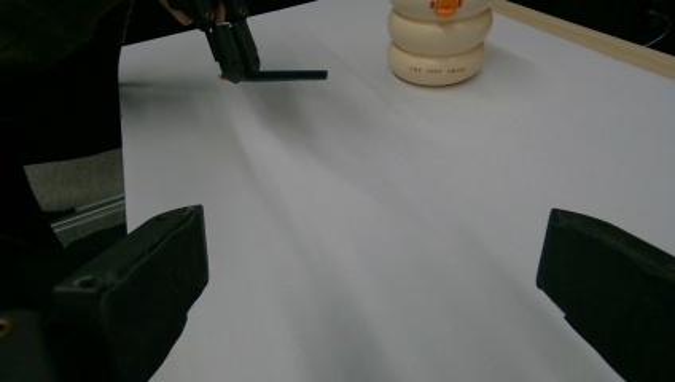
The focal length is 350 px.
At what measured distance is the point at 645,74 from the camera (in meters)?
0.337

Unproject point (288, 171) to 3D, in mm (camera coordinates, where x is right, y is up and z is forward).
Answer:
(-40, 17, 292)

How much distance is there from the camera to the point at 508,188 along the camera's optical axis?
0.253 meters

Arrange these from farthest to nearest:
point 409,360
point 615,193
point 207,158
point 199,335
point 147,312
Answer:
point 207,158 → point 615,193 → point 199,335 → point 409,360 → point 147,312

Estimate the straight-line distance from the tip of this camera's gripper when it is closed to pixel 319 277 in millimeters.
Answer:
119

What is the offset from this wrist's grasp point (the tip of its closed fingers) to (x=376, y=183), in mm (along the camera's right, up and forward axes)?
(22, 12, 158)

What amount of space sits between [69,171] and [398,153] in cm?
143.7

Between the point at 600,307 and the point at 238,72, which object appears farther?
the point at 238,72

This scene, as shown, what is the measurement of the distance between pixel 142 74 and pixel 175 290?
1.571ft

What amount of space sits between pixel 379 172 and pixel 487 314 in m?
0.130

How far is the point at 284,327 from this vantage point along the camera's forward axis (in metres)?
0.199

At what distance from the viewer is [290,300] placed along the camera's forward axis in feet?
0.688

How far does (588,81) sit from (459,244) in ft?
0.810

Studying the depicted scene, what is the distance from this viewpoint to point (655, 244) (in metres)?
0.210

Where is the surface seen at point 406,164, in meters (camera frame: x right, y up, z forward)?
(0.057, 0.021, 0.282)

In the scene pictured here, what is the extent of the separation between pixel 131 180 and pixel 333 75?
0.236m

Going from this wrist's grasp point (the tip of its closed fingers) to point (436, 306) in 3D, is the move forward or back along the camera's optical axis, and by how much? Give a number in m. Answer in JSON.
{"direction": "forward", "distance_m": 0.085}

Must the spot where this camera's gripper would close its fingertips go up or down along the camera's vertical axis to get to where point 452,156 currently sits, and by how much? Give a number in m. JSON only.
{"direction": "up", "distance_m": 0.034}

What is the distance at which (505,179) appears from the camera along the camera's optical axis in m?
0.260

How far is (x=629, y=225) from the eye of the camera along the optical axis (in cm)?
22.1

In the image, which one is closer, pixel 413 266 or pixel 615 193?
pixel 413 266

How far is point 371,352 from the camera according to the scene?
0.184 metres

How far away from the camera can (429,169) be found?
0.904 feet

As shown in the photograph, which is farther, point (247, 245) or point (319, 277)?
point (247, 245)

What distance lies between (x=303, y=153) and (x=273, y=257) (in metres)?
0.107

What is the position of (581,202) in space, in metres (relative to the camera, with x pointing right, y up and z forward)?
(0.169, -0.008, 0.237)

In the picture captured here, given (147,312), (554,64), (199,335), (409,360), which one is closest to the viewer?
(147,312)
